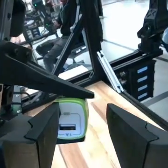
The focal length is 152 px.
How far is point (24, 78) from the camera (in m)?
0.11
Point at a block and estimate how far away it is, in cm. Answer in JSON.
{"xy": [71, 118], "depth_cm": 10.7}
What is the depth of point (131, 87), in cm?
60.4
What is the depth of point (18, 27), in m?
0.14
